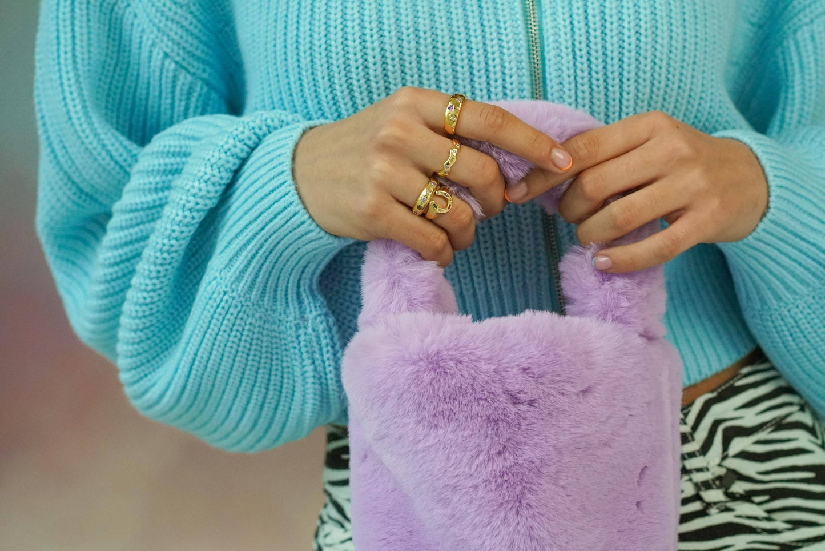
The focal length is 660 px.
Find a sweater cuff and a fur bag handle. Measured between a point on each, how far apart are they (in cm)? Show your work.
Sweater cuff: pixel (276, 228), depth ≈ 38.5 cm
Fur bag handle: pixel (576, 271), depth ≈ 36.1 cm
Gap in the image plane ≈ 17.2 cm
Depth gap = 38.5 − 36.1 = 2.4 cm
Straight-line distance = √(gap in the image plane² + depth gap²) = √(17.2² + 2.4²) = 17.4 cm
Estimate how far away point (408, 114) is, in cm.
33.8
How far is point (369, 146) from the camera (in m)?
0.34
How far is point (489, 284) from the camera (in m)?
0.44
